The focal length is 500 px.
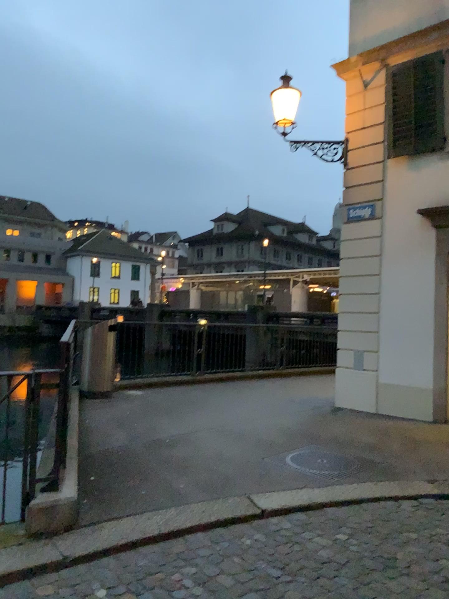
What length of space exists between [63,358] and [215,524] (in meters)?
1.54

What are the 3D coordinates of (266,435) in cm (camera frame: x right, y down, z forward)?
(43, 142, 496)

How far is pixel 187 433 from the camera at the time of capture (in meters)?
4.89

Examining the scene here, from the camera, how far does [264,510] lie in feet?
11.4

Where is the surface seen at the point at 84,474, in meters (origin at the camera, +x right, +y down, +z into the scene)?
(-1.13, 1.48, 4.03)

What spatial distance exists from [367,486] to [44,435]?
253cm

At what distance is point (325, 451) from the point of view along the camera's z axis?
4668 millimetres

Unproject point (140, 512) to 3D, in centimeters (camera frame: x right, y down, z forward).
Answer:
(-56, 147, 332)

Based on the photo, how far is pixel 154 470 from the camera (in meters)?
4.22

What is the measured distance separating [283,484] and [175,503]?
1.05 m

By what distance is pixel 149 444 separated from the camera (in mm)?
4621

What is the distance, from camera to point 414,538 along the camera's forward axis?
3129mm

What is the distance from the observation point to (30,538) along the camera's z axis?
309 cm

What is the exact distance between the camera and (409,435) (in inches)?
194

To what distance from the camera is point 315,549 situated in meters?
2.93
